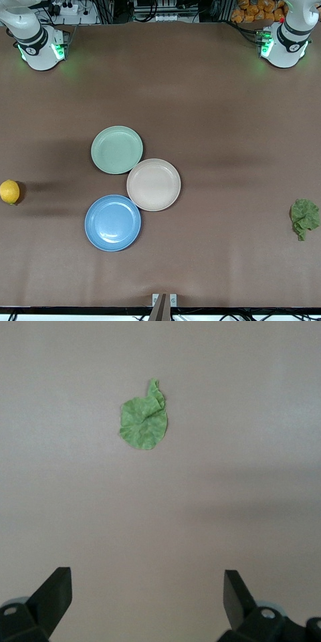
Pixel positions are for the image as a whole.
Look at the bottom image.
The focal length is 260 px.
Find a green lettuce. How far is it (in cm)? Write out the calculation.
Position in the image: (145, 424)
Edge pixels: (120, 412), (166, 415)
Apparent size = √((166 − 120)² + (415 − 412)²) = 46 px
Physical size ≈ 10.1 cm
Depth = focal length × physical size ÷ apparent size = 260 × 10.1 ÷ 46 = 57.1 cm
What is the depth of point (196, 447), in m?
0.582
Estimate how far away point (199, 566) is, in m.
0.620
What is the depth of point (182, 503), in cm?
59.9
